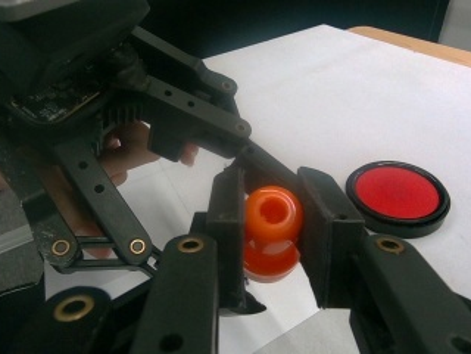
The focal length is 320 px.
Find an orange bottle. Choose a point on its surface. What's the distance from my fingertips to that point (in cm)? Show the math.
Where the fingertips would meet: pixel (267, 201), depth ≈ 11.2 cm
Orange bottle: pixel (274, 210), depth ≈ 9.2 cm
Ahead = object depth - fingertip depth = 9.2 - 11.2 = -2.0 cm
Right of the fingertips ≈ 0.0 cm
Down from the fingertips ≈ 0.1 cm
Distance = √(ahead² + right² + down²) = √((-2.0)² + 0.0² + 0.1²) = 2.0 cm
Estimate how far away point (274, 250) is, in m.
0.09
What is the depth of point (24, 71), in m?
0.08
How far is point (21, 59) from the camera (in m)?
0.08
